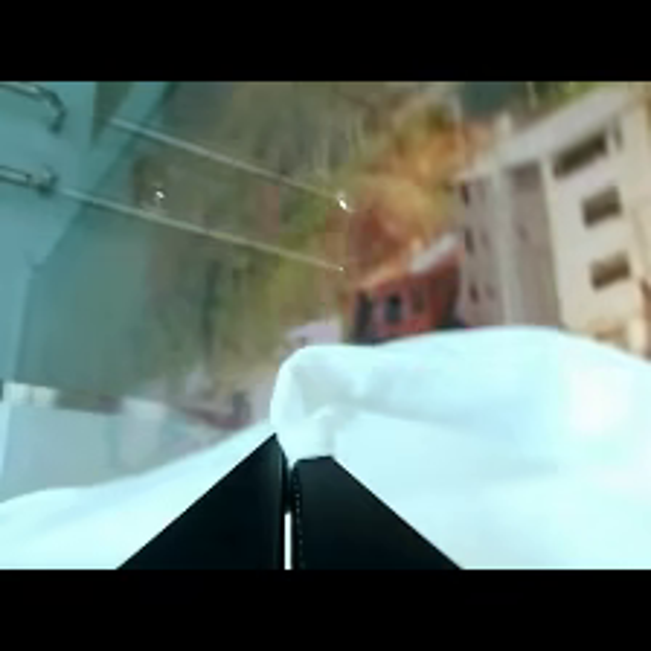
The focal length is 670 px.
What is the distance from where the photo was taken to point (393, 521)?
0.451 feet

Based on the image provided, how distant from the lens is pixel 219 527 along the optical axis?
13.3cm

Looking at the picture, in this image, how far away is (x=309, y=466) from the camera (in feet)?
0.548

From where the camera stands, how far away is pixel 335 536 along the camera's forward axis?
0.131 meters

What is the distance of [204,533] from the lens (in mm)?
131

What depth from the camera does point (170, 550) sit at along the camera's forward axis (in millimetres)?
127
